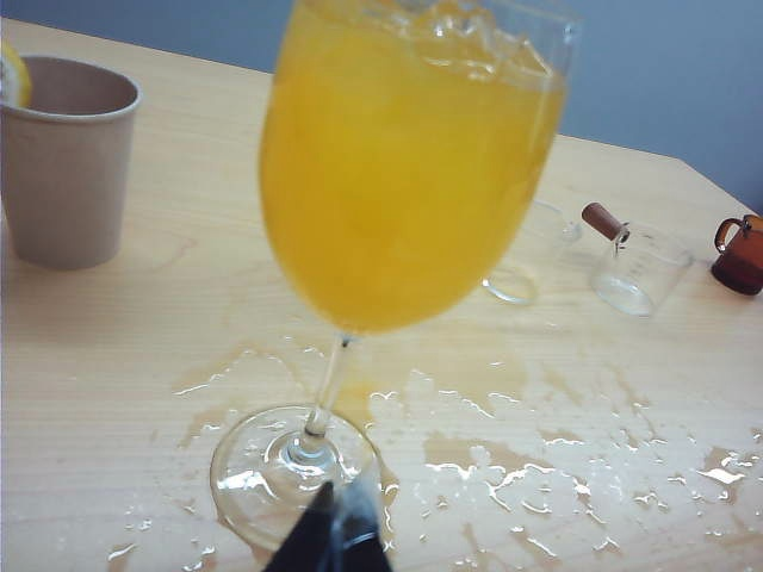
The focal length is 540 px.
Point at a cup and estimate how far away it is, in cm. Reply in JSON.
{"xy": [67, 143], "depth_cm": 24.8}
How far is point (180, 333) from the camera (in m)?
0.284
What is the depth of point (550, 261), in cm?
47.3
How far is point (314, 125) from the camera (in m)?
0.123
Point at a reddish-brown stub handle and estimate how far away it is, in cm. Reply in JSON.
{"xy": [597, 215], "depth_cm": 47.9}
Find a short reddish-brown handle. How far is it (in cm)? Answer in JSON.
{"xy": [727, 223], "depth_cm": 56.3}
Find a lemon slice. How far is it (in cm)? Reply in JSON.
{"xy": [14, 76], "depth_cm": 25.6}
